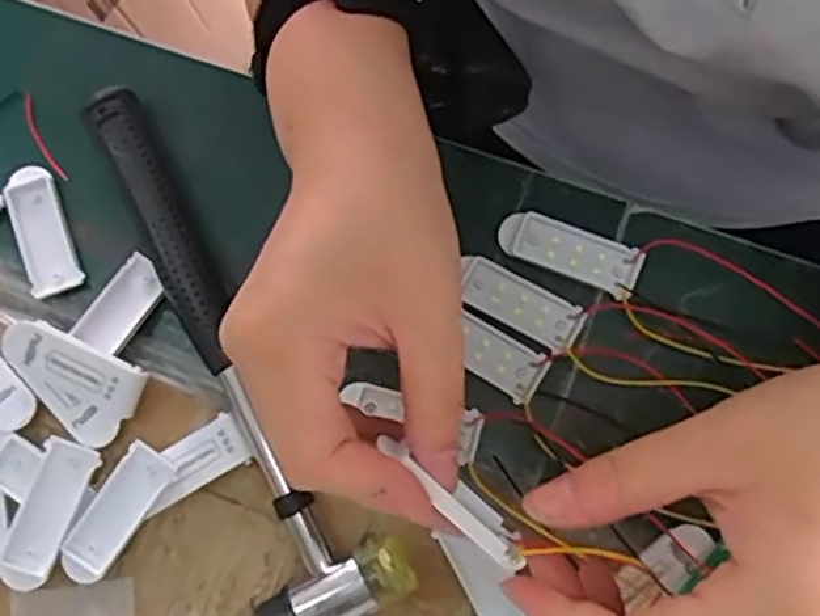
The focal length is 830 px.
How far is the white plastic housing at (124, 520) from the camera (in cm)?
32.1
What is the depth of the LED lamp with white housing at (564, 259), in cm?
34.2
